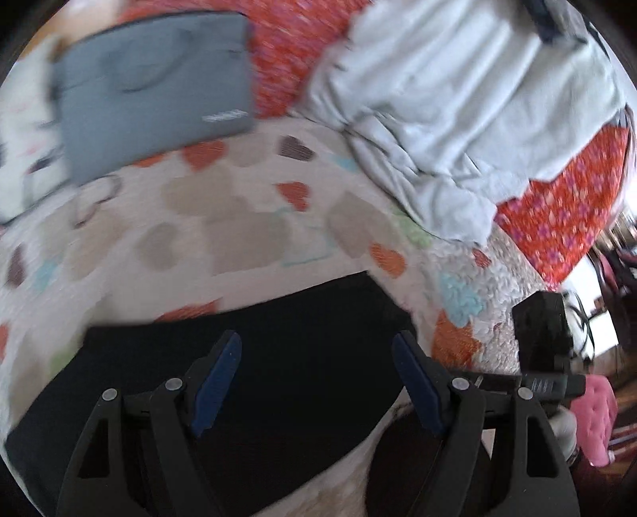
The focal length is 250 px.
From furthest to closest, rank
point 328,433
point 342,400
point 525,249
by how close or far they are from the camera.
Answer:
1. point 525,249
2. point 342,400
3. point 328,433

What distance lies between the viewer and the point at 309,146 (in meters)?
0.432

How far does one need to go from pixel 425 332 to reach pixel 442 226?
19.3 cm

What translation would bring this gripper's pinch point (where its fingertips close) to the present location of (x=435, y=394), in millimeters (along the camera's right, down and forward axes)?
(39, 7, -64)

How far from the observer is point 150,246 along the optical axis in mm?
245

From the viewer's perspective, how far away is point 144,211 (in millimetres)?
268

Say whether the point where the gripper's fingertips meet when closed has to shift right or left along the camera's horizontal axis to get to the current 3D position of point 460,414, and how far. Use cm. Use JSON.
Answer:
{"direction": "right", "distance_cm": 4.2}

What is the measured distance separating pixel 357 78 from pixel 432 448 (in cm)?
62.3

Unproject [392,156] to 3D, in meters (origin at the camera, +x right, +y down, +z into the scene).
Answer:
(0.139, -0.204, 0.403)

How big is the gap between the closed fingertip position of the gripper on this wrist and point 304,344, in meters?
0.116

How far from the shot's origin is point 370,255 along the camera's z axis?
32.9 centimetres

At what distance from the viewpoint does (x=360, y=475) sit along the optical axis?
17.6 centimetres

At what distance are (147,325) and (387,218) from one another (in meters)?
0.363

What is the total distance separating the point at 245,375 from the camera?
205 millimetres

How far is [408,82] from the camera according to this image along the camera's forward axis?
356 millimetres

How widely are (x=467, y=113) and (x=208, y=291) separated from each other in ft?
1.722

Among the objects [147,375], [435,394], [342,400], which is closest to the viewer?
[435,394]

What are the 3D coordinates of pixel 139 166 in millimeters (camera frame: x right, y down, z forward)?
(-304, -174, 309)

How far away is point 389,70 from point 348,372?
1.729ft

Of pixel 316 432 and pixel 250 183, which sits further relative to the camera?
pixel 250 183

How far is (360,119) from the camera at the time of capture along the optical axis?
0.451 metres

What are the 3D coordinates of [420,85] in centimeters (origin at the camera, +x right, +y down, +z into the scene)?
(20.3, -35.7, 34.9)

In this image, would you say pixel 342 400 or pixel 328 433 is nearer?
pixel 328 433

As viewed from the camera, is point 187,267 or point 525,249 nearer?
point 187,267

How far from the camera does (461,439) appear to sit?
0.044 meters

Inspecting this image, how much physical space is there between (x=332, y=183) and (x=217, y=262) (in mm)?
232

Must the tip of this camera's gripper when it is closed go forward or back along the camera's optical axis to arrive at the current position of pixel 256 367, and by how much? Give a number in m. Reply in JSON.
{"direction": "forward", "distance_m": 0.081}
